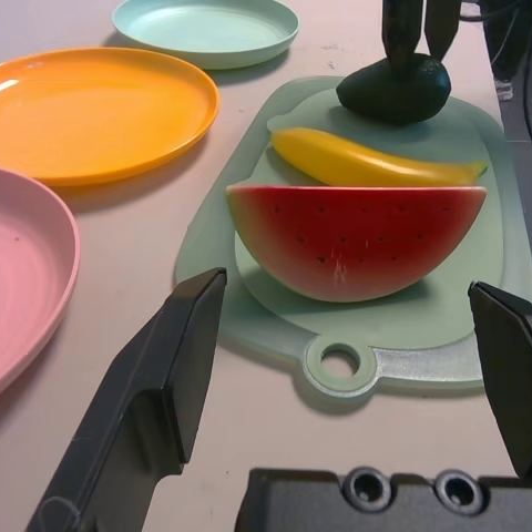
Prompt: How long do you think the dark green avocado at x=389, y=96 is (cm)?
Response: ~8.9 cm

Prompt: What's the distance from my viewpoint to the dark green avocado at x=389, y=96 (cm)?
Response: ~34.8 cm

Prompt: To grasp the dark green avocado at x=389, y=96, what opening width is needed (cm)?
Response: ~5.1 cm

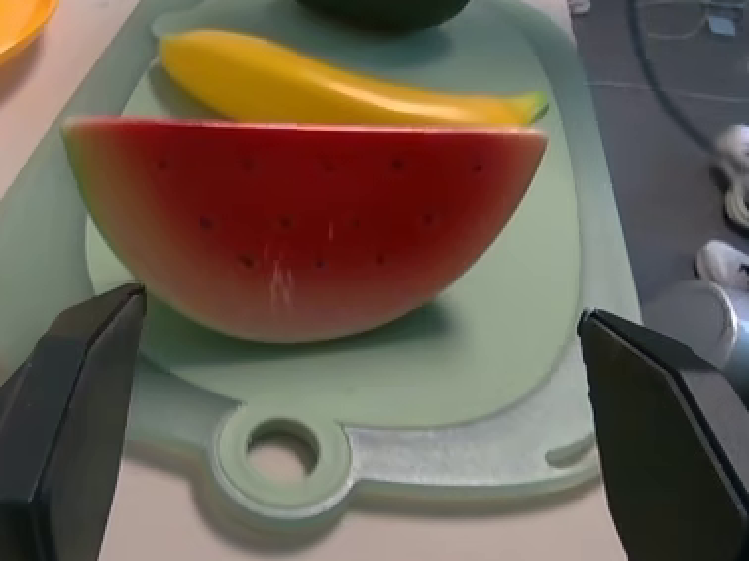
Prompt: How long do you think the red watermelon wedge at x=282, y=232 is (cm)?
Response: ~10.5 cm

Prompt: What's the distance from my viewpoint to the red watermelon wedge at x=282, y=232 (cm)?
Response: ~19.6 cm

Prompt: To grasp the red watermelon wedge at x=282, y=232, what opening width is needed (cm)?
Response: ~5.7 cm

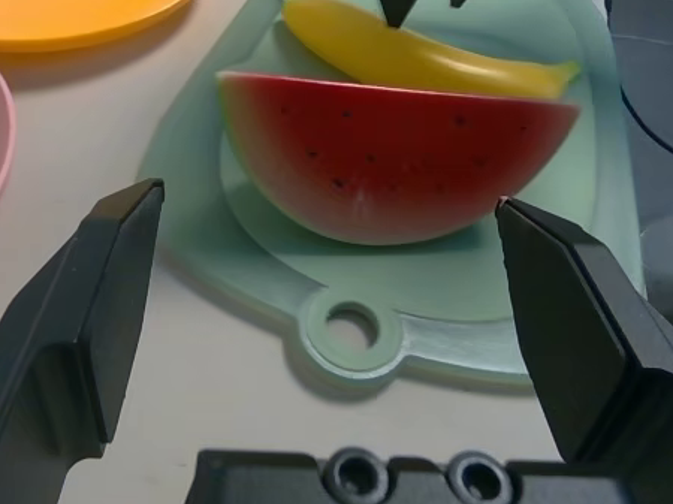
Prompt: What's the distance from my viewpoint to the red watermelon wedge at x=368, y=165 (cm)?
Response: ~19.9 cm

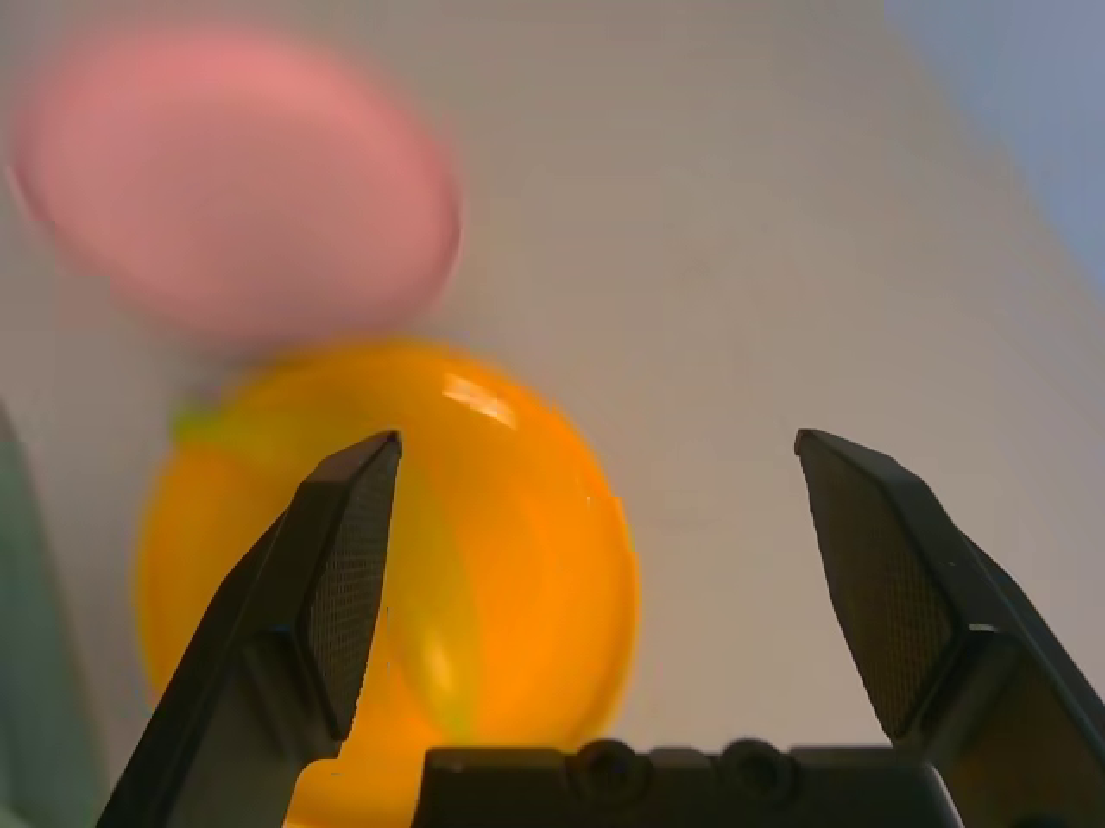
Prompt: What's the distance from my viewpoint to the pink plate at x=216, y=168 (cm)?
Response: ~31.9 cm

